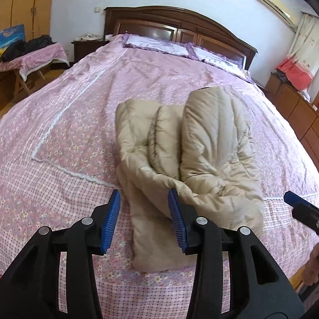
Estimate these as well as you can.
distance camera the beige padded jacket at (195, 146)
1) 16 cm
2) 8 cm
1) 16 cm
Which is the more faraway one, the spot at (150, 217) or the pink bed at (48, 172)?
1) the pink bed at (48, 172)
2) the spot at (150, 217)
1) the pink bed at (48, 172)
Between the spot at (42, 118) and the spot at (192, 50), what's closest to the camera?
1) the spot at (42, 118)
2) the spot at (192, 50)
1) the spot at (42, 118)
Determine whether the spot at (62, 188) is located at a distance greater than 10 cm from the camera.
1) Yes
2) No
1) Yes
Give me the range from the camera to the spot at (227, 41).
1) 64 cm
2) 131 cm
2) 131 cm
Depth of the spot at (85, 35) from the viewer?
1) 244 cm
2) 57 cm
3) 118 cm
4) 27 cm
3) 118 cm
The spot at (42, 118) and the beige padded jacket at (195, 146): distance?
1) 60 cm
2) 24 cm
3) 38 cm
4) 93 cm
3) 38 cm
